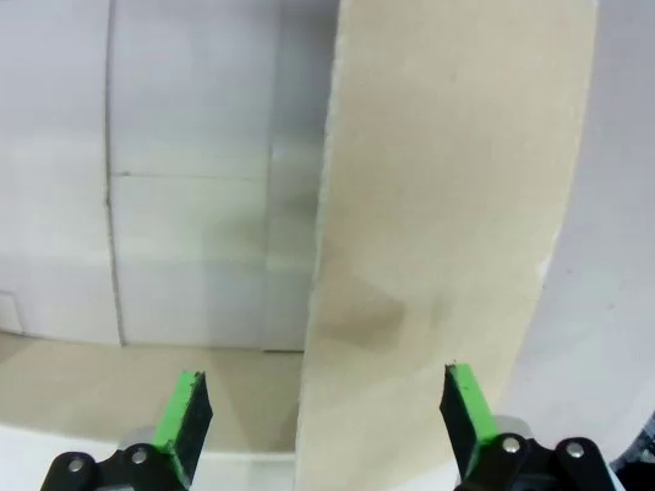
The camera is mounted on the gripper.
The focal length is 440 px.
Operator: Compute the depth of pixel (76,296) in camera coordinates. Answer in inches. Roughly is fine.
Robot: I'd say 11 inches.
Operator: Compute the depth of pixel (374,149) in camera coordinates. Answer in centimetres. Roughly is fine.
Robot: I'd say 12 centimetres.
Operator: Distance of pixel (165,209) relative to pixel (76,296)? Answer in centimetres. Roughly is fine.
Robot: Estimated: 10 centimetres.
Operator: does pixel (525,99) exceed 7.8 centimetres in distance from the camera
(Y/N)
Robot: Y
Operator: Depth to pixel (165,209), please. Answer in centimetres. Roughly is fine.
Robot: 26 centimetres or so.
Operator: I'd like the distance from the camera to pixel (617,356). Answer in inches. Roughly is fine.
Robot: I'd estimate 15 inches.
